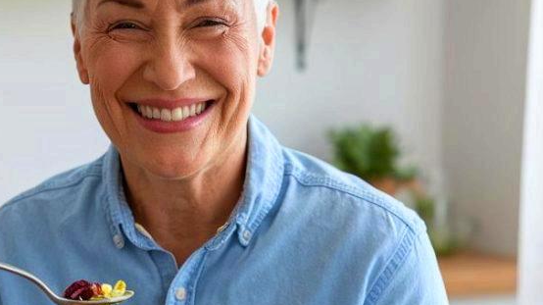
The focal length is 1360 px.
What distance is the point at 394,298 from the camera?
1.51 meters

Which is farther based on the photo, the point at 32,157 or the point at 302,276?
the point at 32,157

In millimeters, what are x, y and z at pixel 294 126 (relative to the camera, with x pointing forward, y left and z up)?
(3482, -58, 67)

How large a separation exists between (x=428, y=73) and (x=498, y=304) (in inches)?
29.8

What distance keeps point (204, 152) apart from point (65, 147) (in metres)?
1.82

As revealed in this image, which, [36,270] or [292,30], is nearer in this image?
[36,270]

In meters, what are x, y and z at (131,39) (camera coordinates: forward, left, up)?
(1.47, 0.15, 0.12)

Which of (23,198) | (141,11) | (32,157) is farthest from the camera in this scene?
(32,157)

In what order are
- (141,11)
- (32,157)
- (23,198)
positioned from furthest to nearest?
(32,157), (23,198), (141,11)

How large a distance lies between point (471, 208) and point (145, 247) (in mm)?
2043

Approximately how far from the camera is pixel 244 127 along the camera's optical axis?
160 cm

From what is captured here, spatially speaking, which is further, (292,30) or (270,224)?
(292,30)

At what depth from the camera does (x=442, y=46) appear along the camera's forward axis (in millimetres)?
3598

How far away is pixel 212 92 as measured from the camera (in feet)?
4.88

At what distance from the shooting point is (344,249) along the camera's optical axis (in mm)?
1551

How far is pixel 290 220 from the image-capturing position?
62.6 inches

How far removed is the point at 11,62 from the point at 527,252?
128cm

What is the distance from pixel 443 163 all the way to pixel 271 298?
212cm

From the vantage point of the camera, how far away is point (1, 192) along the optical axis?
321 centimetres

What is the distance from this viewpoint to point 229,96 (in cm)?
150

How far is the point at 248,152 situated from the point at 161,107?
0.62ft

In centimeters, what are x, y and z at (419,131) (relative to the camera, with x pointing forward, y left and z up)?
(361, -39, 5)

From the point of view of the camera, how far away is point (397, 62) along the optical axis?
3.57 metres
